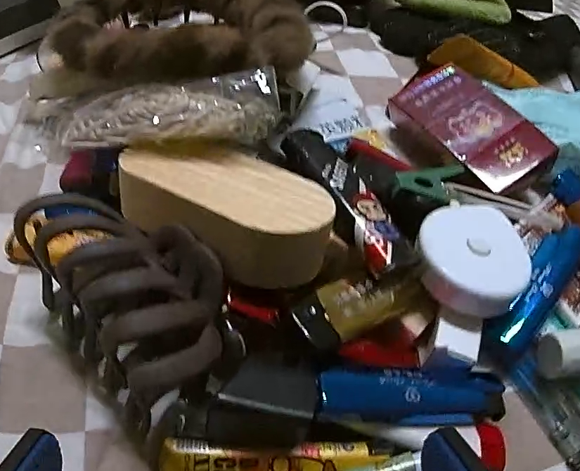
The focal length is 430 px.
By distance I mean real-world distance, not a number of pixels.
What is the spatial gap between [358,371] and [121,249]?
0.279 ft

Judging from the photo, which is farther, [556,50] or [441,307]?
[556,50]

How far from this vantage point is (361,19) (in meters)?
0.347

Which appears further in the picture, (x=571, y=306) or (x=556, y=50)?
(x=556, y=50)

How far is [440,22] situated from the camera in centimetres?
32.2

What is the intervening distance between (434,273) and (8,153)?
242 mm

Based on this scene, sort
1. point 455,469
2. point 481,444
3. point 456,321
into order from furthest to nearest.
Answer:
point 456,321 > point 481,444 > point 455,469

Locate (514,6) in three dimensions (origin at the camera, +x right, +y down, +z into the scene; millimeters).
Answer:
(225, -234, 343)

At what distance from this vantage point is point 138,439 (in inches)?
5.26

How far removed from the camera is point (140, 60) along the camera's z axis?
178 millimetres

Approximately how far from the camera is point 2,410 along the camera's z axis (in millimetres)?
129

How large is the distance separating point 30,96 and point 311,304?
0.709 ft

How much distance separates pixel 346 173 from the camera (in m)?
0.182

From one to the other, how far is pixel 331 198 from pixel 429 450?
0.297 ft

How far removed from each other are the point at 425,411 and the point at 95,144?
6.36 inches

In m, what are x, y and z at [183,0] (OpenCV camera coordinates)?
(-0.067, -0.167, 0.263)

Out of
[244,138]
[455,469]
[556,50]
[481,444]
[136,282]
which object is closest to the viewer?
[455,469]

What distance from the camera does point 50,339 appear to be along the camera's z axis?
0.500 ft

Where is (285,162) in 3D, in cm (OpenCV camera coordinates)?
(-0.1, -3.2, 18.8)

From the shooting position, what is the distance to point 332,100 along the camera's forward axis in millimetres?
265

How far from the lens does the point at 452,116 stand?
0.734ft

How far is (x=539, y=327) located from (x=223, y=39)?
18.6 cm

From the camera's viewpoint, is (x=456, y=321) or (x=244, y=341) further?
(x=456, y=321)
